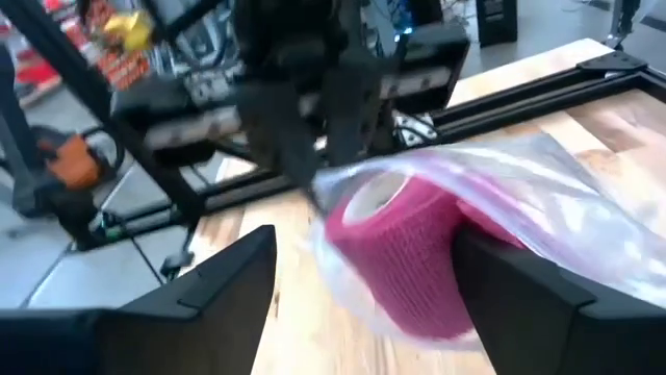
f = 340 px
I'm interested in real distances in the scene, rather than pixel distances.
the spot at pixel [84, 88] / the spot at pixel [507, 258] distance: 22.0 inches.
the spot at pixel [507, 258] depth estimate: 3.1 inches.
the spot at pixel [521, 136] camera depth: 18.9 inches.
